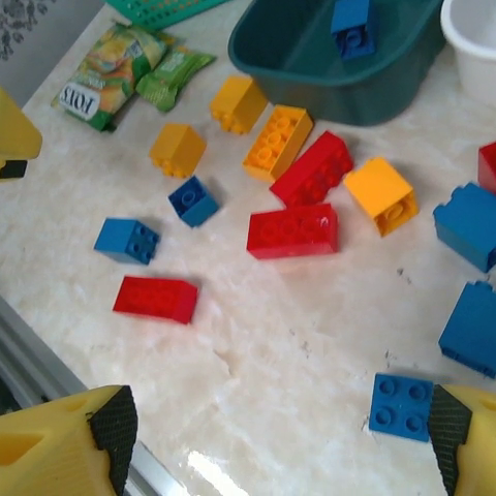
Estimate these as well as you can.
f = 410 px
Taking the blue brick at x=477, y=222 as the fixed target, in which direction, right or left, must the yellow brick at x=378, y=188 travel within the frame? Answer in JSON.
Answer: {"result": "right"}
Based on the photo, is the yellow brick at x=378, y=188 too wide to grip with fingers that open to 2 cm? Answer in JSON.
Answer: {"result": true}
